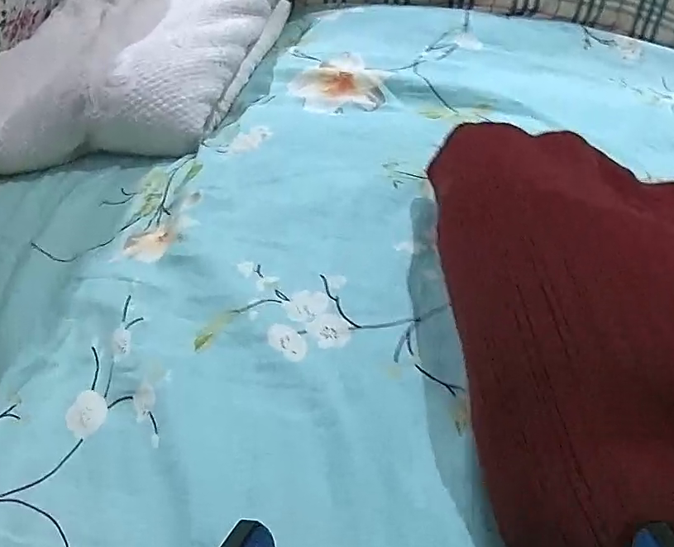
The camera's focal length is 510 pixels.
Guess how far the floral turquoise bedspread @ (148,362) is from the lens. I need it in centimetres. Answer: Depth: 25.5 centimetres.
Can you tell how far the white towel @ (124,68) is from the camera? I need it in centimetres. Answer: The white towel @ (124,68) sits about 39.9 centimetres away.
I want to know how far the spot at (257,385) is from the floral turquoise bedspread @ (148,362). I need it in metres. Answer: Looks like 0.065 metres.
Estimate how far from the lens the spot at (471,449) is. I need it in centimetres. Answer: Roughly 20.3 centimetres.
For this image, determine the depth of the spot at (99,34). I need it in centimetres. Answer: Around 48.2 centimetres.
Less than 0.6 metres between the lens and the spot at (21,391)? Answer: Yes.
